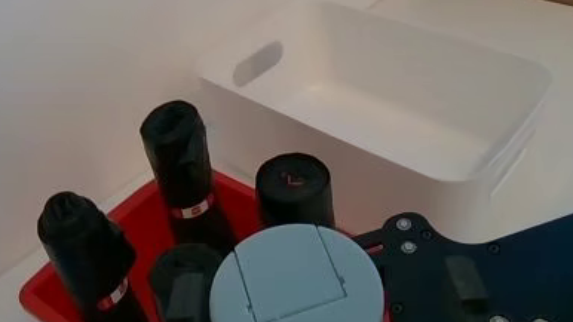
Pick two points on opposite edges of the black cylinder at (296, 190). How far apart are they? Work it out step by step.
Physical size ≈ 4.5 cm
Opposite edges: (256, 190), (330, 190)
Size in pixels = 330 − 256 = 74 px
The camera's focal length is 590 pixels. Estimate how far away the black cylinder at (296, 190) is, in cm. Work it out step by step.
Distance from the camera = focal length × physical size / size in pixels = 590 × 4.5 / 74 = 35.9 cm
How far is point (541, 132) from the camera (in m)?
0.64
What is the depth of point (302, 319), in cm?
16.0
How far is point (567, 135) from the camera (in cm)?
63.3
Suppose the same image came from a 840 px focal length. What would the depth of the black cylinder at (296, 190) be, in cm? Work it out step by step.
Distance from the camera = focal length × physical size / size in pixels = 840 × 4.5 / 74 = 51.1 cm
